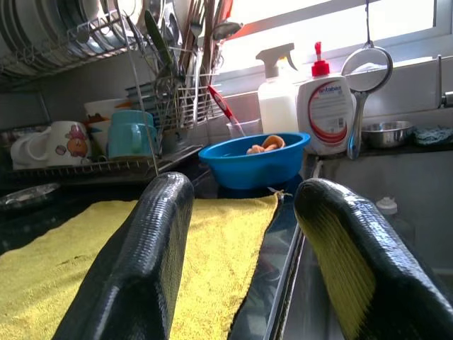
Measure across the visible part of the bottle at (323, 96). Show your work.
True size ~ 19.1 cm
Edge pixels: (318, 42), (329, 154)
Size in pixels = sqrt((329 - 318)**2 + (154 - 42)**2) = 113 px
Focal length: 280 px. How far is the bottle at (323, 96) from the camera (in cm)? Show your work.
Depth = focal length * true size / size in pixels = 280 * 19.1 / 113 = 47.3 cm
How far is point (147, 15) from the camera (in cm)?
39.4
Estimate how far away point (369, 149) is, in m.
0.48
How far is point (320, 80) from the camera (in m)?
0.48
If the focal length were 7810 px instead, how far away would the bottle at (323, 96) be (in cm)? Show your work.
Depth = focal length * true size / size in pixels = 7810 * 19.1 / 113 = 1320.1 cm
